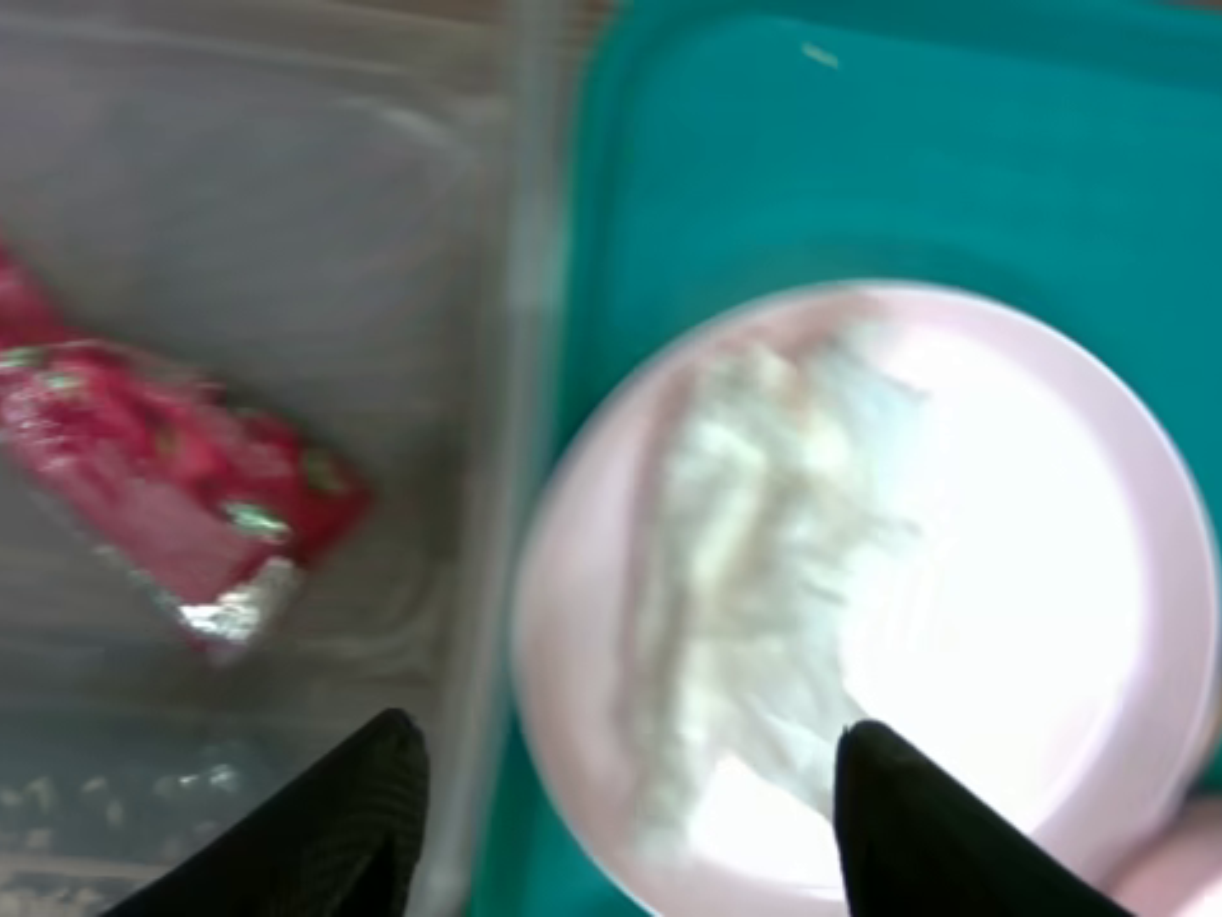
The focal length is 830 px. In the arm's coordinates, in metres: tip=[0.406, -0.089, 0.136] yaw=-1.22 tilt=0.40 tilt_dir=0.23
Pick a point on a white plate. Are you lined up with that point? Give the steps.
White plate: at (1037, 663)
Going straight down, the gripper lands at: (607, 558)
Gap right in the image ≈ 0.125 m
Gap up in the image ≈ -0.031 m
Image right, in the arm's axes = (cos(yaw), sin(yaw)) = (cos(-1.22), sin(-1.22)) = (0.344, -0.939)
Image up, in the arm's axes = (-sin(yaw), cos(yaw)) = (0.939, 0.344)
Move = gap right × image right + gap up × image up = 0.125 × (0.344, -0.939) + (-0.031) × (0.939, 0.344) = (0.014, -0.128) m
Goal = tip + move = (0.406, -0.089) + (0.014, -0.128) = (0.420, -0.217) m
Length of the move = √(0.014² + (-0.128)²) = 0.129 m
Lined up (within 0.02 m)? 0.129 ≥ 0.02, so no
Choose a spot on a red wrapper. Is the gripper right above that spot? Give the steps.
Red wrapper: at (202, 487)
Going straight down, the gripper lands at: (607, 558)
Gap right in the image ≈ -0.096 m
Gap up in the image ≈ 0.021 m
Image right, in the arm's axes = (cos(yaw), sin(yaw)) = (cos(-1.22), sin(-1.22)) = (0.344, -0.939)
Image up, in the arm's axes = (-sin(yaw), cos(yaw)) = (0.939, 0.344)
Move = gap right × image right + gap up × image up = -0.096 × (0.344, -0.939) + 0.021 × (0.939, 0.344) = (-0.013, 0.097) m
Goal = tip + move = (0.406, -0.089) + (-0.013, 0.097) = (0.393, 0.008) m
Length of the move = √((-0.013)² + 0.097²) = 0.098 m
Lined up (within 0.02 m)? 0.098 ≥ 0.02, so no
